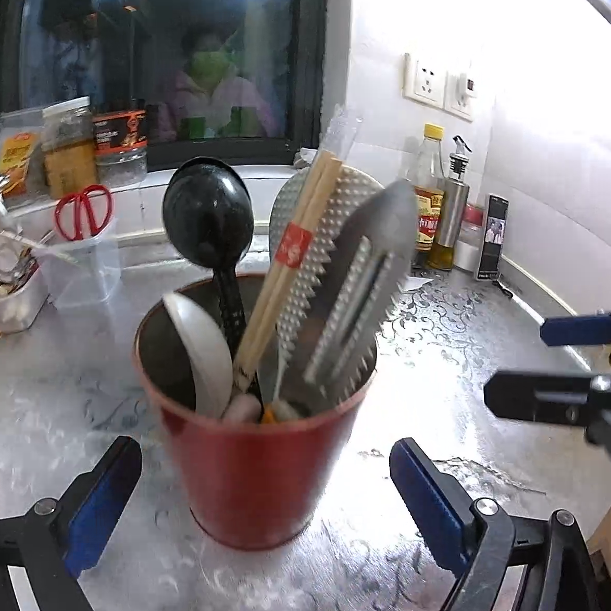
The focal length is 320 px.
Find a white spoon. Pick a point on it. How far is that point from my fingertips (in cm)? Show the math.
Where the fingertips would meet: at (262, 434), depth ≈ 13.1 cm
White spoon: at (202, 337), depth ≈ 11.6 cm
Ahead = object depth − fingertip depth = 11.6 − 13.1 = -1.5 cm
Right of the fingertips ≈ -2.2 cm
Down from the fingertips ≈ -4.0 cm
Straight-line distance = √(ahead² + right² + down²) = √((-1.5)² + (-2.2)² + (-4.0)²) = 4.8 cm
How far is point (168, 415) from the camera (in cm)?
9.3
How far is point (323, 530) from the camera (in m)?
0.181
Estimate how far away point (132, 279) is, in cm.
41.3
